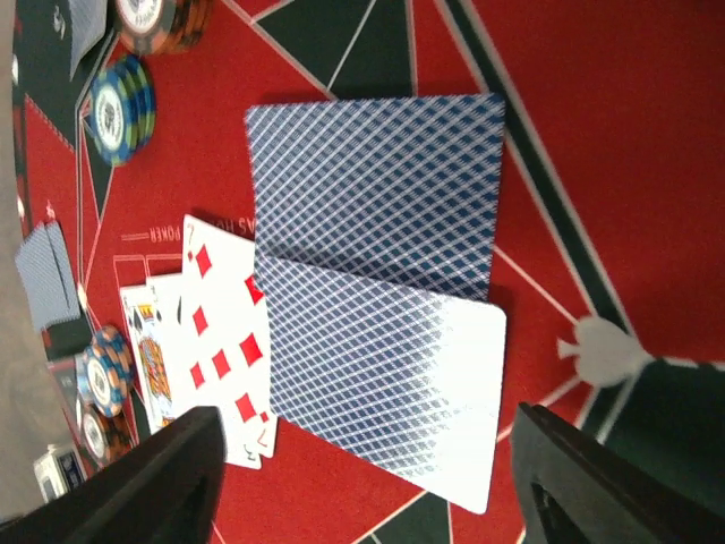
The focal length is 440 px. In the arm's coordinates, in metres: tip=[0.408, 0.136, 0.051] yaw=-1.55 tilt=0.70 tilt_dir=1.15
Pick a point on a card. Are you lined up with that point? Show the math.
Card: pixel (224, 325)
Going straight down, the gripper lands at: (438, 384)
Offset right in the image ~ -0.095 m
Offset up in the image ~ 0.001 m
Image right, in the arm's axes = (cos(yaw), sin(yaw)) = (cos(-1.55), sin(-1.55)) = (0.021, -1.000)
Image up, in the arm's axes = (-sin(yaw), cos(yaw)) = (1.000, 0.021)
Move = offset right * image right + offset up * image up = -0.095 * (0.021, -1.000) + 0.001 * (1.000, 0.021) = (-0.001, 0.095) m
Target = tip + move = (0.408, 0.136) + (-0.001, 0.095) = (0.407, 0.231) m
Distance to move = sqrt((-0.001)**2 + 0.095**2) = 0.095 m
Lined up (within 0.02 m)? 0.095 >= 0.02, so no
